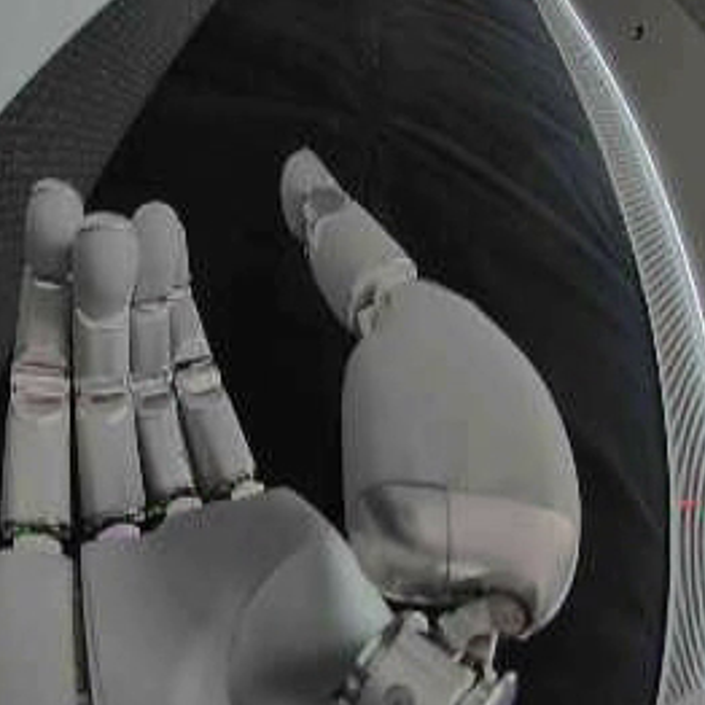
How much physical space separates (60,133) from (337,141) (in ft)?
2.86

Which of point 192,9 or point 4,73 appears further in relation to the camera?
point 192,9

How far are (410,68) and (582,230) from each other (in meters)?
0.89

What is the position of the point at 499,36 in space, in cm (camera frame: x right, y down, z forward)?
(94.4, -140.7, 173.9)

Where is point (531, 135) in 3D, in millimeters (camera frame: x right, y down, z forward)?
(843, -731, 1444)

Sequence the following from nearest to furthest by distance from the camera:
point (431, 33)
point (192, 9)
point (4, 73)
point (4, 73) < point (192, 9) < point (431, 33)

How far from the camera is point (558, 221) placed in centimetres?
130.1

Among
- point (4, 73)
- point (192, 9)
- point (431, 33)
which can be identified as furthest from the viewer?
point (431, 33)

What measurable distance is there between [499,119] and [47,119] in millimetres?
1607

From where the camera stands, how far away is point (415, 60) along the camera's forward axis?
4.156 ft

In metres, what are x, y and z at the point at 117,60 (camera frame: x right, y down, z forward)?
(-0.191, -0.196, 0.217)

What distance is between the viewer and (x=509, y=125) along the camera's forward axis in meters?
1.39

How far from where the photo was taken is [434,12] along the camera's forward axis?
151.7 cm

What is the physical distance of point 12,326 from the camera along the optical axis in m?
0.18

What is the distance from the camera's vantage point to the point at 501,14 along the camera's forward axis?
192.1cm

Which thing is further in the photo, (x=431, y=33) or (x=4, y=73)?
(x=431, y=33)

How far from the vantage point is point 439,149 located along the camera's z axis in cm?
112.5

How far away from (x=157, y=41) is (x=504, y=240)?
3.543 feet

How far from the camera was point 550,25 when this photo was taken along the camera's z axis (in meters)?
2.25

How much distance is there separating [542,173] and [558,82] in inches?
41.19

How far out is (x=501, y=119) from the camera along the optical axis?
1374 millimetres

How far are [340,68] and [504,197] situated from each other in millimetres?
670
